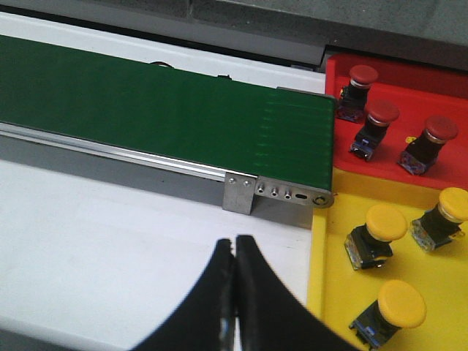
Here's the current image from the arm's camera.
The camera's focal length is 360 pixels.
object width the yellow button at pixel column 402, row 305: 36 mm.
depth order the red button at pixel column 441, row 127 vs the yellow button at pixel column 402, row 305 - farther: The red button.
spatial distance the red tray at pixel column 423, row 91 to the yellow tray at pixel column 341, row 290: 387 mm.
